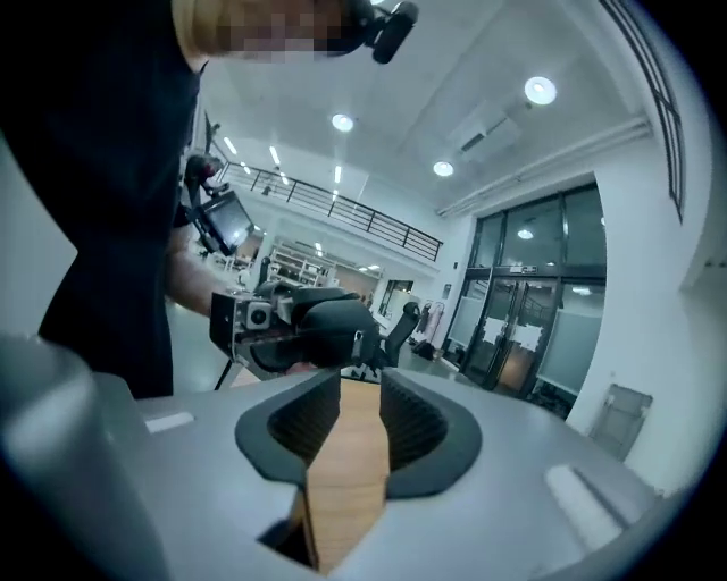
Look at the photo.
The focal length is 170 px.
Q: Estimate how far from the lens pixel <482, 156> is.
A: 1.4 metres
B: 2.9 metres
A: B: 2.9 metres
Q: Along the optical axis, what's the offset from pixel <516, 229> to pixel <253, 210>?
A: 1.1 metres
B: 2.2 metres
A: A: 1.1 metres
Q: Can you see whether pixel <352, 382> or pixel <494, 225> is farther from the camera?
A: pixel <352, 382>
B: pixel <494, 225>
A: B: pixel <494, 225>
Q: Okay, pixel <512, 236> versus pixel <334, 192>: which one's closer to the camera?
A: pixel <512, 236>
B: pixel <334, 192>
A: A: pixel <512, 236>
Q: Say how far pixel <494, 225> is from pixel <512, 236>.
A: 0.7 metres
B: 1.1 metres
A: A: 0.7 metres
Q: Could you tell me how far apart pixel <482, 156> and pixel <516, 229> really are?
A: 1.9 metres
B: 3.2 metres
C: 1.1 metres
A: A: 1.9 metres
